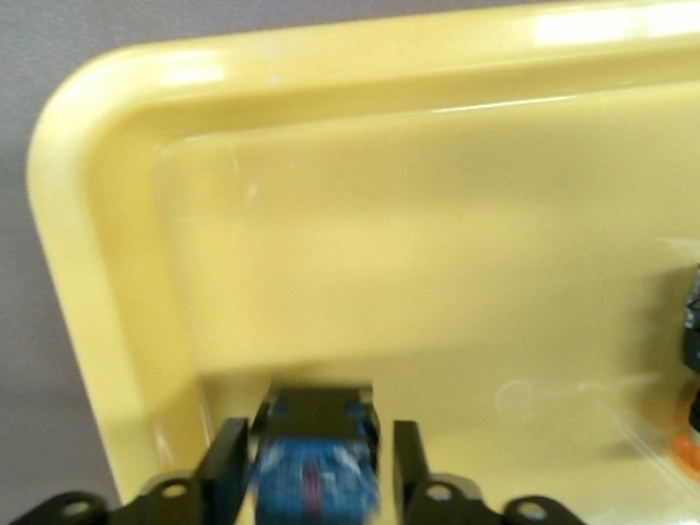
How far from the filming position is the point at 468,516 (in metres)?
0.110

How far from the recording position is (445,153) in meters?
0.167

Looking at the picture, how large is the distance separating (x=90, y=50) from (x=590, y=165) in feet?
0.528

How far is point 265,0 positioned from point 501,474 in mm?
191

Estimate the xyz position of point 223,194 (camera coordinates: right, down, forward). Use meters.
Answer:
(-0.040, -0.022, 0.165)

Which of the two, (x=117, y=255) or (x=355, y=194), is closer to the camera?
(x=117, y=255)

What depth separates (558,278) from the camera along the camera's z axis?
0.184 meters

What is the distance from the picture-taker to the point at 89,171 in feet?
0.438

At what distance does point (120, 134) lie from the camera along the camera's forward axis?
0.137m

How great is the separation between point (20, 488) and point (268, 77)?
175 mm

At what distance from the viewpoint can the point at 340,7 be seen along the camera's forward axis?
15.4 centimetres

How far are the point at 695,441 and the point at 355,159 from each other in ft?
0.532

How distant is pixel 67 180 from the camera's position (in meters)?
0.132

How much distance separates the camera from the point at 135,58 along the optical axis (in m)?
0.126

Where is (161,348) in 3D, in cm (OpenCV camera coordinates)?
(-6.0, 2.7, 16.6)

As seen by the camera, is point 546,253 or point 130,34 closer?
point 130,34

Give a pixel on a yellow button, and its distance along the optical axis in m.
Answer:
(315, 473), 0.140 m

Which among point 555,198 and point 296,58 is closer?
point 296,58
